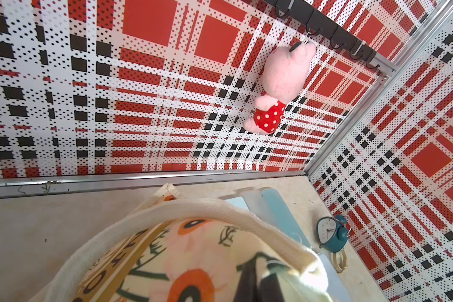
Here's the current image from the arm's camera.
1. Can the hand, opened 4 centimeters, get around the teal alarm clock? Answer yes or no.
No
2. What's the distance to the teal alarm clock from the camera position?
Around 62.6 centimeters
